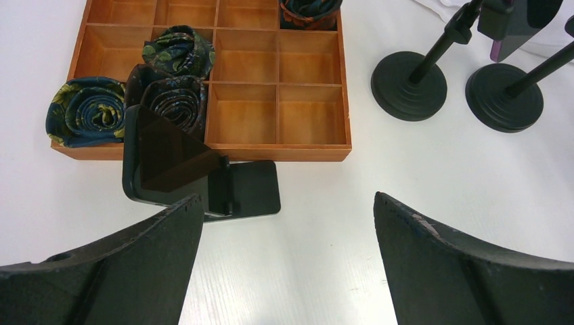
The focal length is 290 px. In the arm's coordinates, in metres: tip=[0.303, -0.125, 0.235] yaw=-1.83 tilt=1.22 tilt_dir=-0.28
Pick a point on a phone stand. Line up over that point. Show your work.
Phone stand: at (505, 98)
Going straight down, the gripper lands at: (280, 239)
Error right in the image ≈ 0.330 m
Error up in the image ≈ 0.197 m
Image right, in the arm's axes = (cos(yaw), sin(yaw)) = (cos(-1.83), sin(-1.83)) = (-0.256, -0.967)
Image up, in the arm's axes = (-sin(yaw), cos(yaw)) = (0.967, -0.256)
Move = error right * image right + error up * image up = 0.330 * (-0.256, -0.967) + 0.197 * (0.967, -0.256) = (0.106, -0.370) m
New position = tip + move = (0.303, -0.125) + (0.106, -0.370) = (0.409, -0.495) m
Length of the move = sqrt(0.106^2 + (-0.370)^2) = 0.385 m
Lined up to begin with (within 0.02 m)? 0.385 >= 0.02, so no
